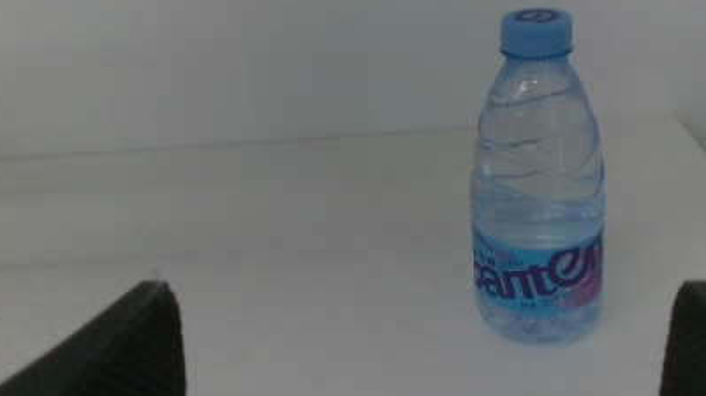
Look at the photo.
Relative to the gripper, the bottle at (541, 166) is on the right.
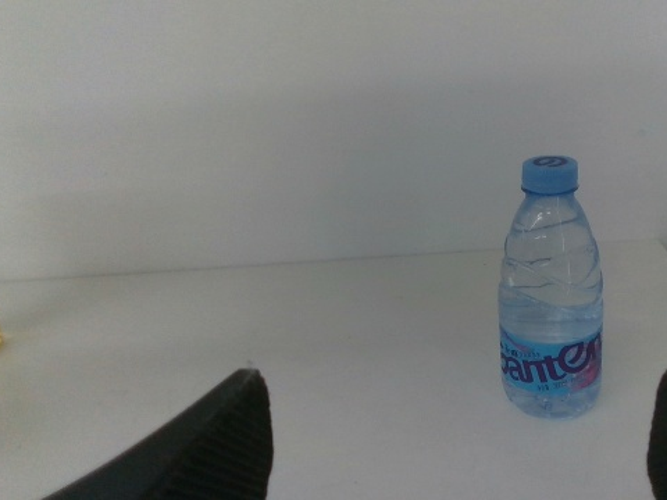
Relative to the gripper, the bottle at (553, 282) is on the right.
